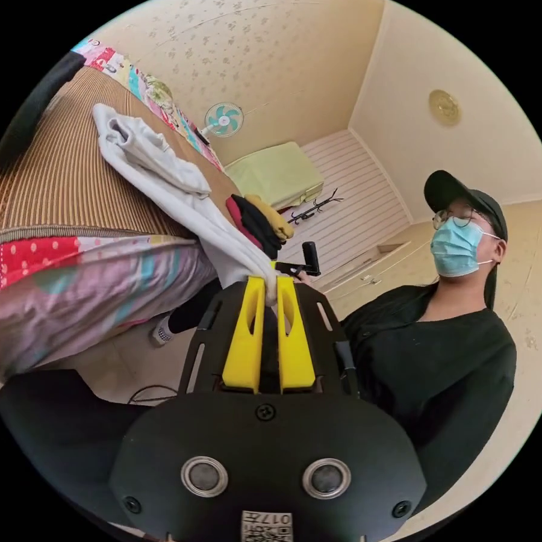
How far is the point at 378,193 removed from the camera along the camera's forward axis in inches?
115.53

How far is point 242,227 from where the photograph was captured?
1.106 meters

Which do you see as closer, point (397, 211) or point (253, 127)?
point (253, 127)

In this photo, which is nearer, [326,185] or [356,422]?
[356,422]

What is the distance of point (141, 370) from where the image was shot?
2.345 ft

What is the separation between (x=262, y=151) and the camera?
8.794ft

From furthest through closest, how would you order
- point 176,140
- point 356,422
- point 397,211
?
1. point 397,211
2. point 176,140
3. point 356,422

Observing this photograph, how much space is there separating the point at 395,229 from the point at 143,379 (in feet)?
14.324

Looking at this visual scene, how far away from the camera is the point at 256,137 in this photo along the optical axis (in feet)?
7.626

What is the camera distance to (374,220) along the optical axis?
9.983ft

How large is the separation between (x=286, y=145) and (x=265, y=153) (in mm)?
448

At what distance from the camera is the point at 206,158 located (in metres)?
1.333

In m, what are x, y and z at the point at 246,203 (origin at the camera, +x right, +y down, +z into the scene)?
(-0.180, -0.483, 1.164)

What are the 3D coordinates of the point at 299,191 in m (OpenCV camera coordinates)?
(0.490, -1.418, 2.814)

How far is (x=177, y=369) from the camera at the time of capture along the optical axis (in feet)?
3.026

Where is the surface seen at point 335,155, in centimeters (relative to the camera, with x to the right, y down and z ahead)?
(132.0, -242.0, 294.1)

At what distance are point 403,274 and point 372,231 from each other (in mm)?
1994

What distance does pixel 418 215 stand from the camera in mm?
2567

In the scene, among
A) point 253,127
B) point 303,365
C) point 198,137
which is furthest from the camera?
point 253,127

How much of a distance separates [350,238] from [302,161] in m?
1.755

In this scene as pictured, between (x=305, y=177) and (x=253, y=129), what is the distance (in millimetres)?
1217

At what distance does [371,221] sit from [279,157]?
2.195m

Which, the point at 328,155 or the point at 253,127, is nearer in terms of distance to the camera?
the point at 253,127
